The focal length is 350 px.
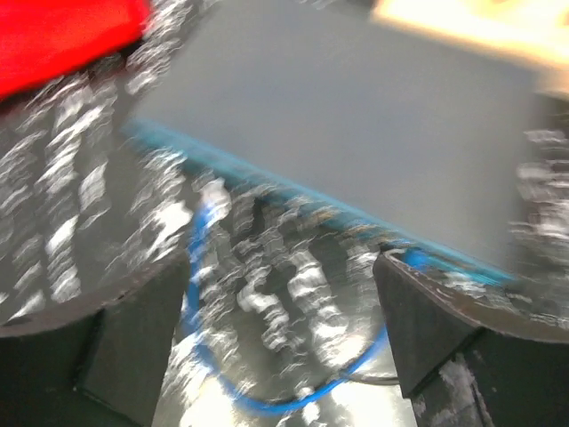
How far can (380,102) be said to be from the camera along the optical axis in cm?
40.2

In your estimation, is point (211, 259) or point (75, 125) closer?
point (211, 259)

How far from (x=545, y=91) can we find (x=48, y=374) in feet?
1.713

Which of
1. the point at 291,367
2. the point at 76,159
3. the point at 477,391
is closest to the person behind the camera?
the point at 477,391

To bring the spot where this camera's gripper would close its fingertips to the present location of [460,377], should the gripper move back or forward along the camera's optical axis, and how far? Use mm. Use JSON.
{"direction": "back", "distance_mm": 69}

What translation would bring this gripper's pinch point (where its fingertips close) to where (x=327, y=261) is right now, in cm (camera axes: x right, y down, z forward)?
(4.7, 2.9, 22.7)

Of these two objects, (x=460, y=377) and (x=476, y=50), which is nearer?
(x=460, y=377)

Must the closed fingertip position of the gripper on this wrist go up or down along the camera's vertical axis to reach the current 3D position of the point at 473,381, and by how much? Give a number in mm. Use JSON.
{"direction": "down", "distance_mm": 17}

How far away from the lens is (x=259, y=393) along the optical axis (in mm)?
329

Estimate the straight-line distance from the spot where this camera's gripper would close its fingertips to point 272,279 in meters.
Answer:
0.226

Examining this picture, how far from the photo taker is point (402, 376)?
4.65 inches

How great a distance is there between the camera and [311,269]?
0.373 m

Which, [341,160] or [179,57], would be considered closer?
[341,160]

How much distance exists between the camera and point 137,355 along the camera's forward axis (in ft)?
0.329

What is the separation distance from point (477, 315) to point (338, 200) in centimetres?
27.7

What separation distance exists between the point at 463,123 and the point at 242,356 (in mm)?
349

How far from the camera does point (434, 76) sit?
1.365ft

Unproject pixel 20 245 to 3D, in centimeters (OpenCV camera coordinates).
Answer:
(-29.9, 3.3, 38.5)

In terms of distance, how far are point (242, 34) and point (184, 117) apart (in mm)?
144

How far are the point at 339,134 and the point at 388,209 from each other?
10.1cm

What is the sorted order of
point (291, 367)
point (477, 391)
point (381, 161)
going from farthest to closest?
point (381, 161)
point (291, 367)
point (477, 391)

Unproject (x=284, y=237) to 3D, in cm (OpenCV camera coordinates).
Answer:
(-0.2, 2.3, 38.6)

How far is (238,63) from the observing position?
42.4 cm

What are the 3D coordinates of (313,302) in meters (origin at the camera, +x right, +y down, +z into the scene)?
(0.029, 0.089, 0.360)

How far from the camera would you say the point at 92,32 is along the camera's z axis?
46.3 cm

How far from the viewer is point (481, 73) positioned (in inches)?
16.44

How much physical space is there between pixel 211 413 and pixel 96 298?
284 mm
